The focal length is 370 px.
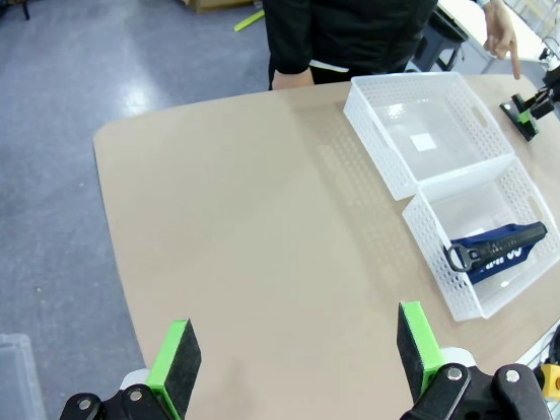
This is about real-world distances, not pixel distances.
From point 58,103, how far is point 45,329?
3.648 ft

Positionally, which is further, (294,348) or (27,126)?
(27,126)

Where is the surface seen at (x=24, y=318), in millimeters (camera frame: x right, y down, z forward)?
(-960, 405, 1110)

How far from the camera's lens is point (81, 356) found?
3.632 feet

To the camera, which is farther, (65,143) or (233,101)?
(65,143)

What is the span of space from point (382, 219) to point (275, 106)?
0.260 m

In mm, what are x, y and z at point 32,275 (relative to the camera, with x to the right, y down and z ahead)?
(-962, 253, 1195)

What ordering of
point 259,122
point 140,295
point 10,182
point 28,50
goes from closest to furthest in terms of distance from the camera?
point 140,295
point 259,122
point 10,182
point 28,50

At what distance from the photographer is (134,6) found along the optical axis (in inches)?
79.87

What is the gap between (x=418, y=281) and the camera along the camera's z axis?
20.52 inches

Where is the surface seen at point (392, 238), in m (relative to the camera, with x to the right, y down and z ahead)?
(0.171, 0.044, 0.544)

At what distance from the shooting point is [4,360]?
100.4cm

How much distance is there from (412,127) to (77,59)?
1.879 metres

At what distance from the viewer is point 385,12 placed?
24.49 inches

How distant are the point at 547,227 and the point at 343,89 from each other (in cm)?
47.5

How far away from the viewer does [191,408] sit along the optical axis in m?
0.378

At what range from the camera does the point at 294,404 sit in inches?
16.00

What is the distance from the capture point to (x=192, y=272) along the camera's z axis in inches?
17.91

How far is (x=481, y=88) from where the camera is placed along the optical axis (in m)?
0.807

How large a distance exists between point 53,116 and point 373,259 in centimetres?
170.0

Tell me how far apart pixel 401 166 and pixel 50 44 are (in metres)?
2.186

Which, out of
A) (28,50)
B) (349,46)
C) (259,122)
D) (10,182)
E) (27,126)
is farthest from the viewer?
(28,50)

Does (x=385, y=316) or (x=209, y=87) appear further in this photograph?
(x=209, y=87)
